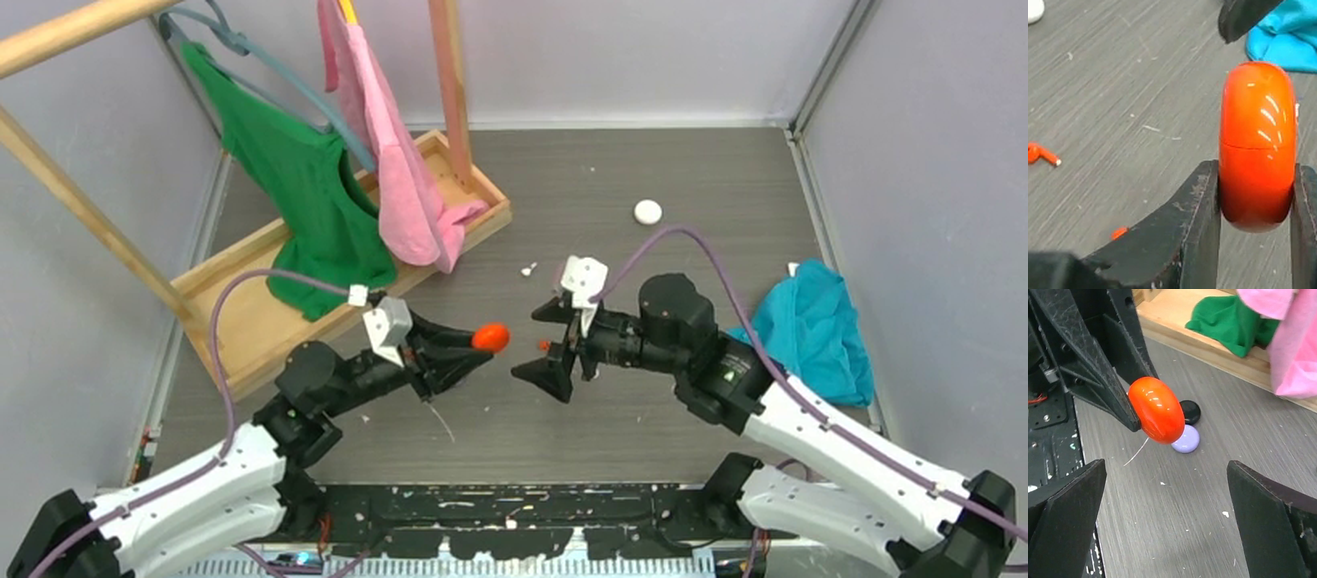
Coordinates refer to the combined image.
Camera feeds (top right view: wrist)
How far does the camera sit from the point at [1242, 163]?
About 0.121 m

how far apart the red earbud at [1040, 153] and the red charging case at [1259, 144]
About 0.344 m

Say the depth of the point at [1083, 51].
About 0.548 m

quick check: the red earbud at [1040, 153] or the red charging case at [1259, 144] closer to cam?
The red charging case

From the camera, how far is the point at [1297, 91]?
About 0.526 m

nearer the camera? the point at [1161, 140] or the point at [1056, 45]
The point at [1161, 140]

